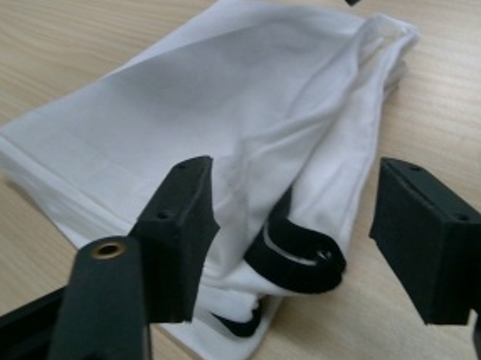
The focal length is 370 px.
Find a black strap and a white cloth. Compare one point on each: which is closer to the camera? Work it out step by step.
Black strap: at (293, 256), depth ~ 11.3 cm
White cloth: at (256, 90), depth ~ 20.1 cm
Comparison: 11.3 < 20.1
Closer: black strap
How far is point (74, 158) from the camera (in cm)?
18.5
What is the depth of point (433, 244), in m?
0.073
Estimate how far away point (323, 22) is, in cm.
22.0
